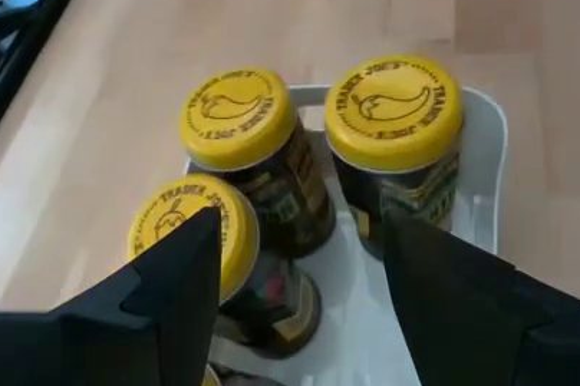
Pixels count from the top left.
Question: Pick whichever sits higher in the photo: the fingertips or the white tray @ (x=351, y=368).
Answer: The fingertips are higher in the photo.

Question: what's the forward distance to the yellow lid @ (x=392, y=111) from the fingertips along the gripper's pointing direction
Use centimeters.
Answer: The axial distance from the jaws to the yellow lid @ (x=392, y=111) is 6.2cm.

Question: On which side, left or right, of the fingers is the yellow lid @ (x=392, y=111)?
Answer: The yellow lid @ (x=392, y=111) lies to the gripper's right.

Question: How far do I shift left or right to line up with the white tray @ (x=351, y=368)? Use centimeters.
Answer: In the left-right direction, the white tray @ (x=351, y=368) is displaced from the claw by 3.9cm right.

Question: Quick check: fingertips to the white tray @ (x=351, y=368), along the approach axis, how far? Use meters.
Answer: The along-axis distance from the fingertips to the white tray @ (x=351, y=368) works out to 0.077m.

